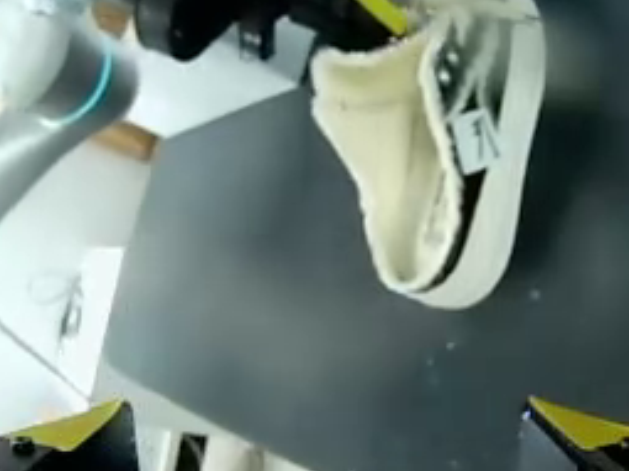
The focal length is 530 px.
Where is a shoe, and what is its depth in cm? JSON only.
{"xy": [452, 112], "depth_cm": 28.2}
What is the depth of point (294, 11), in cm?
32.0
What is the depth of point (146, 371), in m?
0.644
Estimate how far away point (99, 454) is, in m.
0.090
